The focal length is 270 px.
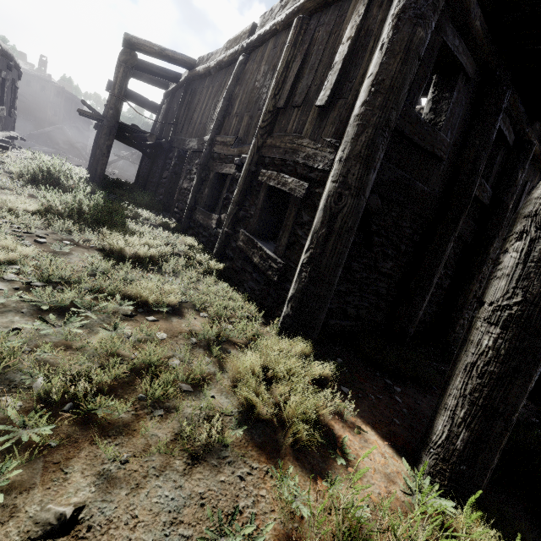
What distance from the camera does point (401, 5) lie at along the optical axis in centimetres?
299

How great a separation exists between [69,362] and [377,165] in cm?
359

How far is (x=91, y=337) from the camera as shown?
2312 millimetres

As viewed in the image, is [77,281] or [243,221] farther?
[243,221]

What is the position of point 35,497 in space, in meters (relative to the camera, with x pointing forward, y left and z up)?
(1.21, 1.05, -1.02)

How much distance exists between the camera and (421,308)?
499 cm

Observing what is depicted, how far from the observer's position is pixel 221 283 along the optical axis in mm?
4641

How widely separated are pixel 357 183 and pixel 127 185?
12610mm

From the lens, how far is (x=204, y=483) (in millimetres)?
1520

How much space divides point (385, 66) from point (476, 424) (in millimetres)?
3573

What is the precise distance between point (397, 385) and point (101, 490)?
3.27 metres

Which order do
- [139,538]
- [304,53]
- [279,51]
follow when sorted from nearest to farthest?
[139,538], [304,53], [279,51]

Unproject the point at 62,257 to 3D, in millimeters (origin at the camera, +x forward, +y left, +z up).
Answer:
(3555, 2738, 172)

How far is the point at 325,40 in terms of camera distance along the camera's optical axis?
13.8ft

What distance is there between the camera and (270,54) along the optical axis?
18.2ft

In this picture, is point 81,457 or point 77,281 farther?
point 77,281

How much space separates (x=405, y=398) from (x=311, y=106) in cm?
426

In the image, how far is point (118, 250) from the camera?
4121 millimetres

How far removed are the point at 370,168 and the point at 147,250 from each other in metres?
3.59

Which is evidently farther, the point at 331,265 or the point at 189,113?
the point at 189,113

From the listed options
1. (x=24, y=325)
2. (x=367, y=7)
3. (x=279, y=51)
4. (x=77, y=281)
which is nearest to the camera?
(x=24, y=325)

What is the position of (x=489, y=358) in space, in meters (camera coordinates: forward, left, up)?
(1.86, -1.50, -0.61)

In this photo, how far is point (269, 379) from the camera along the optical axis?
8.63ft
